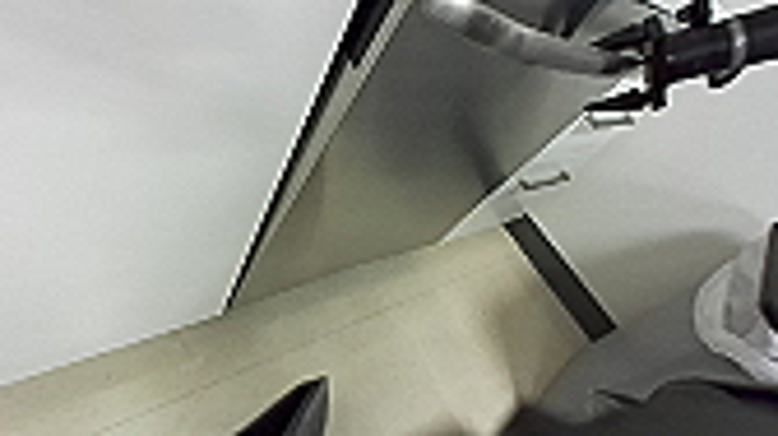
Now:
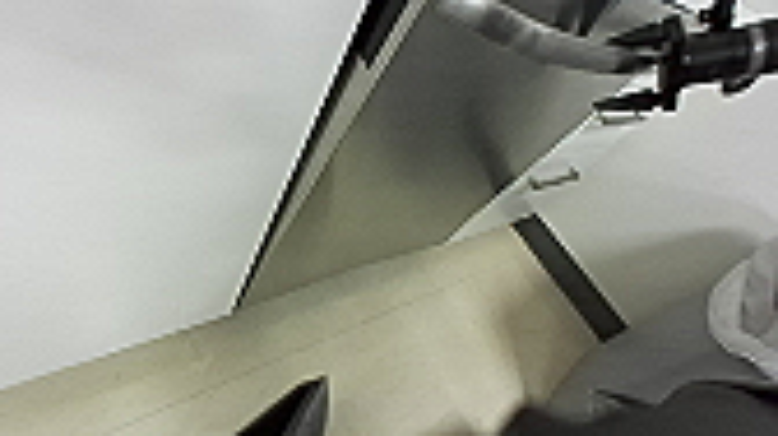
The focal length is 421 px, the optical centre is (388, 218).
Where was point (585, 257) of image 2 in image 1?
[576, 257]
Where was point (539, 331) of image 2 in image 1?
[530, 331]
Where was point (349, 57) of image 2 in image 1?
[340, 56]
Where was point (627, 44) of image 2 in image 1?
[611, 47]
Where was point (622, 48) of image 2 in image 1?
[607, 50]
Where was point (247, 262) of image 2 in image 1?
[238, 262]
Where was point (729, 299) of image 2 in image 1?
[715, 299]
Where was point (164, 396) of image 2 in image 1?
[155, 396]
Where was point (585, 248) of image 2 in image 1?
[576, 248]
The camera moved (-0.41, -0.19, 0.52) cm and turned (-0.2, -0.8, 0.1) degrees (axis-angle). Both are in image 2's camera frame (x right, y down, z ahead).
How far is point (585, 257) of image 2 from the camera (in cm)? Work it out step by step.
Match in image 1: (576, 257)
Lens distortion: small
Corrected for the turn = (576, 257) rotated by (0.2, 0.8, -0.1) degrees = (583, 255)
Parallax in x = 583 − 585 = -2 px, too small to triangulate
Depth ≈ 143.3 cm
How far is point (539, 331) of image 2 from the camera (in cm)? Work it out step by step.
Match in image 1: (530, 331)
Lens distortion: small
Corrected for the turn = (530, 331) rotated by (0.2, 0.8, -0.1) degrees = (537, 330)
Parallax in x = 537 − 539 = -2 px, too small to triangulate
Depth ≈ 132.7 cm
